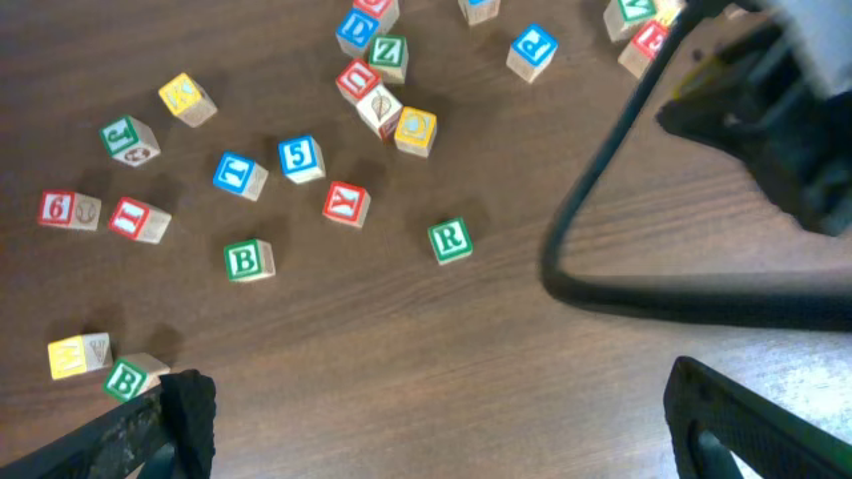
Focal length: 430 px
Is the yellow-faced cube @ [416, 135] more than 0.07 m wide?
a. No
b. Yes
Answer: a
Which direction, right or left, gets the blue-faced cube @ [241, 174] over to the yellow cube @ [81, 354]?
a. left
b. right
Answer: a
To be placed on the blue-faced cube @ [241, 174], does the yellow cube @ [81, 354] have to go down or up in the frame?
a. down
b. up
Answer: b
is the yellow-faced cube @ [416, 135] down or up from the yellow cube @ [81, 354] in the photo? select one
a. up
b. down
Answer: a
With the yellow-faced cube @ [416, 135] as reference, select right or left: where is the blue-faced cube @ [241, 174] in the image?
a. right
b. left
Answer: b
